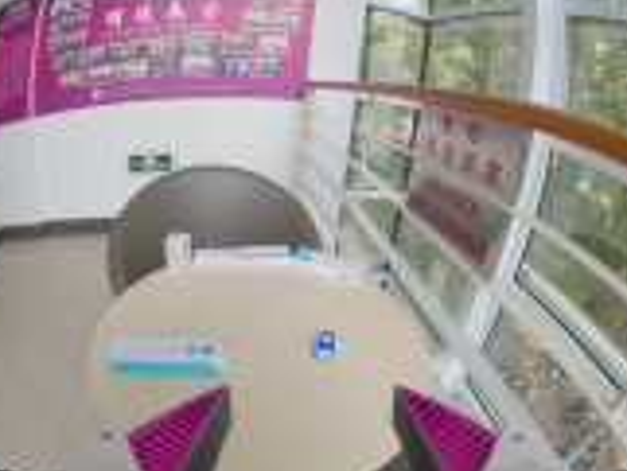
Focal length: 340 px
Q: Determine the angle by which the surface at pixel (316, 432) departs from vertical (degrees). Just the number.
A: 90
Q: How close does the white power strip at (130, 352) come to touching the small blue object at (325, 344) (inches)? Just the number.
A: 5.6
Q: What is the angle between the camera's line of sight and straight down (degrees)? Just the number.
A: 66
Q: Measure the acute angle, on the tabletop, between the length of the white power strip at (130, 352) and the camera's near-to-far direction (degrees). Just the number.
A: 77
